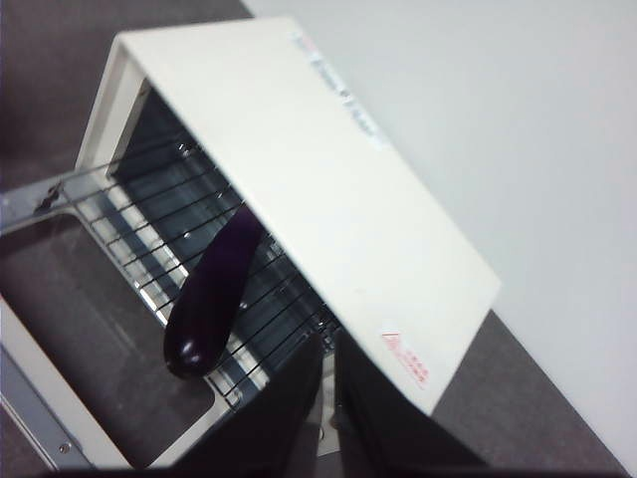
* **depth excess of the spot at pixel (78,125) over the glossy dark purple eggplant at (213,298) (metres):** 0.129
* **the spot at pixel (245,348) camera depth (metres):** 0.419
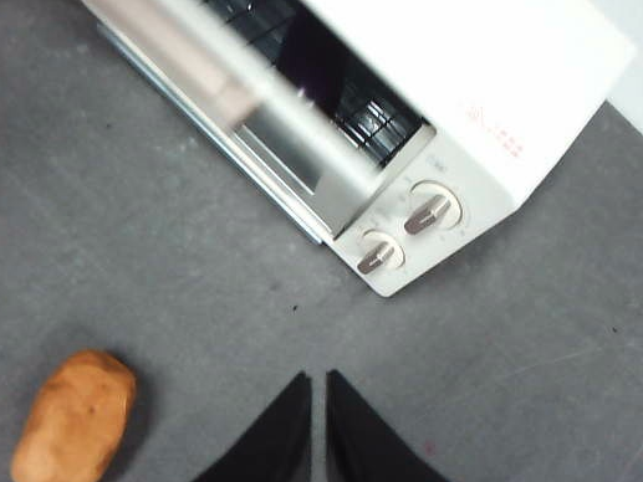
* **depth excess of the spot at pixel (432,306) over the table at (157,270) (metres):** 0.080
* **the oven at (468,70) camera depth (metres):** 0.343
